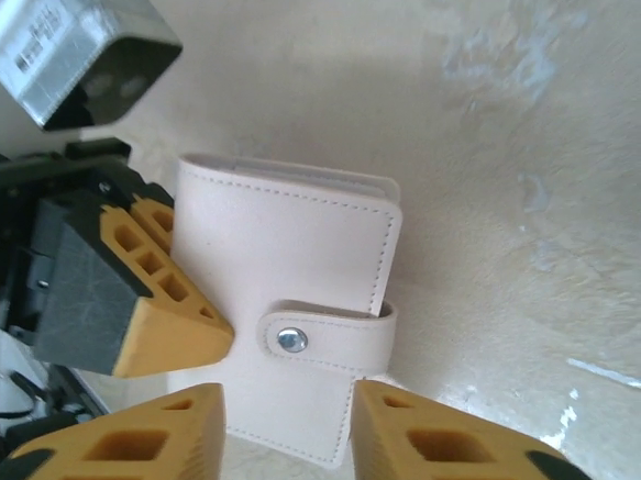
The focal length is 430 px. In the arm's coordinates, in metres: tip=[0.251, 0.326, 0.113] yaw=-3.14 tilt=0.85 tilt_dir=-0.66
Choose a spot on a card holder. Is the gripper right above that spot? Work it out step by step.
Card holder: pixel (289, 282)
Going straight down, the gripper lands at: (467, 335)
Error right in the picture ≈ -0.032 m
Error up in the picture ≈ 0.023 m
Picture right, in the arm's axes = (cos(yaw), sin(yaw)) = (cos(-3.14), sin(-3.14)) = (-1.000, -0.002)
Picture up, in the arm's axes = (-sin(yaw), cos(yaw)) = (0.002, -1.000)
Move = error right × picture right + error up × picture up = -0.032 × (-1.000, -0.002) + 0.023 × (0.002, -1.000) = (0.032, -0.023) m
Target = tip + move = (0.251, 0.326) + (0.032, -0.023) = (0.283, 0.303) m
Length of the move = √(0.032² + (-0.023)²) = 0.039 m
Lined up (within 0.02 m)? 0.039 ≥ 0.02, so no
